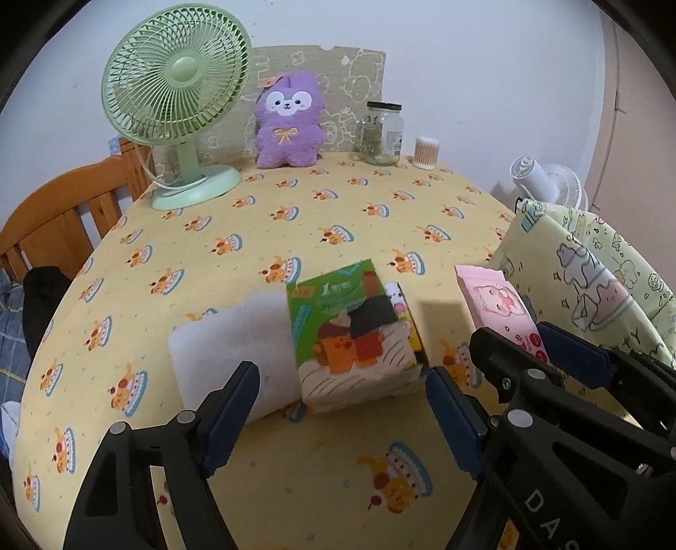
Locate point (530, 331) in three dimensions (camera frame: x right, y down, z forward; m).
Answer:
(0.101, 0.019, 0.112)

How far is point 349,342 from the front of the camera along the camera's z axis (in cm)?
11.6

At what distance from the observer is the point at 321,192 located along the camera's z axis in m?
0.361

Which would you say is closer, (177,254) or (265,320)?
(265,320)

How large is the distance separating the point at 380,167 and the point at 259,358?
0.473 m

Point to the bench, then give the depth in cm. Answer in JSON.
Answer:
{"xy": [295, 486], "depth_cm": 10.4}

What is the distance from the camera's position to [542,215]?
0.401 feet

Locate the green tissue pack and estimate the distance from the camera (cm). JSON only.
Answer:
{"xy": [352, 334], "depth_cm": 11.8}

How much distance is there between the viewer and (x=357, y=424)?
13.2 cm

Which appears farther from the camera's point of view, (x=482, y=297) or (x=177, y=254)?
(x=177, y=254)

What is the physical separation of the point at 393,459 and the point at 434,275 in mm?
166

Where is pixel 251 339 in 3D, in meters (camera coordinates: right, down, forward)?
(-0.050, 0.025, 0.140)

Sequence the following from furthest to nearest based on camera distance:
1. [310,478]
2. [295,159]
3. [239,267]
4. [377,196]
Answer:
[295,159] > [377,196] > [239,267] > [310,478]

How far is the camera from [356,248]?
255 millimetres

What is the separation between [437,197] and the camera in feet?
1.244

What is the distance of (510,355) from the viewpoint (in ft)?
0.276

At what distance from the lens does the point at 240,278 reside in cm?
21.6

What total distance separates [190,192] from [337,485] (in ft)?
1.369

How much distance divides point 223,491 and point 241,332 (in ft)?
0.303
